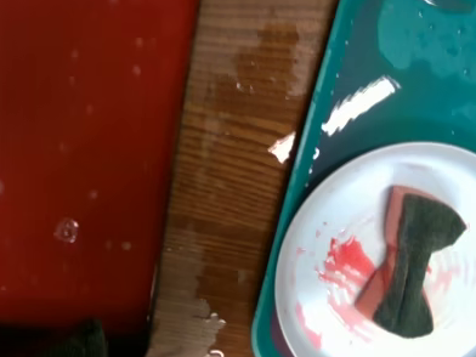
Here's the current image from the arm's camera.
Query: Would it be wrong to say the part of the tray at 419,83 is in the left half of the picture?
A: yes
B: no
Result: A
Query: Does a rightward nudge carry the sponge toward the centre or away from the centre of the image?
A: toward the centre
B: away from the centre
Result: B
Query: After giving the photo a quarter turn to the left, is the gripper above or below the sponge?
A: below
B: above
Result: A
